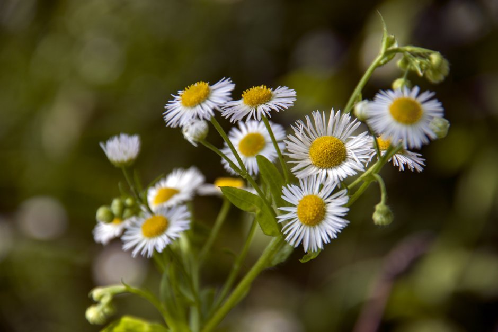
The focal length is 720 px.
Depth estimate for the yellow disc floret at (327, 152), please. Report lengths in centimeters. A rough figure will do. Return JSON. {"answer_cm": 14}
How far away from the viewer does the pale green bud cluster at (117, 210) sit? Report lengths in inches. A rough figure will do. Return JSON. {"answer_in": 6}
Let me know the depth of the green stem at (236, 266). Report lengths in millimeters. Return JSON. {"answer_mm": 165}
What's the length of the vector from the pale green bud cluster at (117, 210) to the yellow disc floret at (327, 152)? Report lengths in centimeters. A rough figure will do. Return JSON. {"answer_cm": 5}
